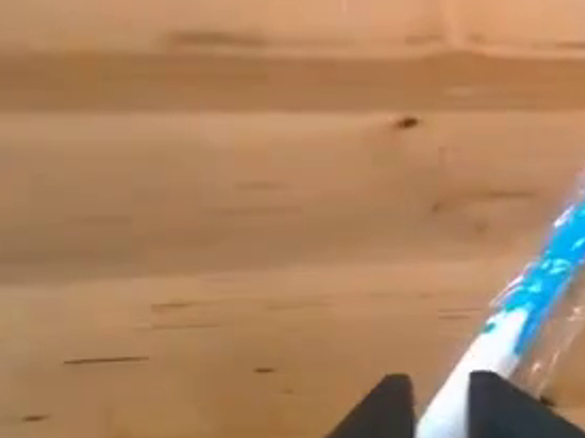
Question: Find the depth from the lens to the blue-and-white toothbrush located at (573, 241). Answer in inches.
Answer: 8.0 inches

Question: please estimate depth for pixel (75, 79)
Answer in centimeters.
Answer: 19.7 centimeters

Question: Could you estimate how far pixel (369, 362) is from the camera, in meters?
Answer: 0.191 meters

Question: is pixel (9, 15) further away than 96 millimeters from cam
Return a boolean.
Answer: true

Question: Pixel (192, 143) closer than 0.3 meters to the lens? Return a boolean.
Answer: true

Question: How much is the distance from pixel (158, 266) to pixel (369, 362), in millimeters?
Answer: 63 millimeters

